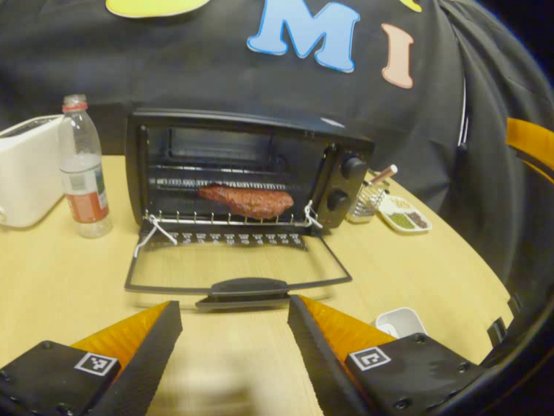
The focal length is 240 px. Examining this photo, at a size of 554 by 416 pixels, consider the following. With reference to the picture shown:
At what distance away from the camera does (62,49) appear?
27.3cm

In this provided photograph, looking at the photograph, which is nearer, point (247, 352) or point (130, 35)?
point (247, 352)

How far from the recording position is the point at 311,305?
13.5 centimetres

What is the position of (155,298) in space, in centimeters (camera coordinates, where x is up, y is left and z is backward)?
(-12.9, 14.2, -24.1)

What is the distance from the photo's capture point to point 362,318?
0.28 metres

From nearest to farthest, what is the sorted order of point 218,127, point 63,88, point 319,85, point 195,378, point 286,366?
1. point 195,378
2. point 286,366
3. point 218,127
4. point 63,88
5. point 319,85

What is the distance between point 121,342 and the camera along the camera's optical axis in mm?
76

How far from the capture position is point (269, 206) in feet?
1.14

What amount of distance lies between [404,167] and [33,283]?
1180 mm

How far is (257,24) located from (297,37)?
5.01 inches

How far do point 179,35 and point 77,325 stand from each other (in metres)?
0.71

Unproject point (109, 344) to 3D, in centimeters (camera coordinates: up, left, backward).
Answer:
(-7.5, 7.2, -7.0)

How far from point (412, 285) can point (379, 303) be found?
100mm

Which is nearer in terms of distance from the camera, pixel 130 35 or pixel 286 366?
pixel 286 366

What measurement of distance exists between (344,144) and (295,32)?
1.660 feet

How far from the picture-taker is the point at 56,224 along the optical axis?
0.28 m

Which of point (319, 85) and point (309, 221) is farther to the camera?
point (319, 85)

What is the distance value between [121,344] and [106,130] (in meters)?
0.64

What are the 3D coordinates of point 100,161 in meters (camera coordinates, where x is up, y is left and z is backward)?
(0.075, 0.244, -0.257)

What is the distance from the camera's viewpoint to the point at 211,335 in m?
0.22

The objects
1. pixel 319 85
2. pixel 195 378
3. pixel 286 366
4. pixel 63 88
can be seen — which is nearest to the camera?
pixel 195 378

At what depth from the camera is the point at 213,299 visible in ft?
0.79

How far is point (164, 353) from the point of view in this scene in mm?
92
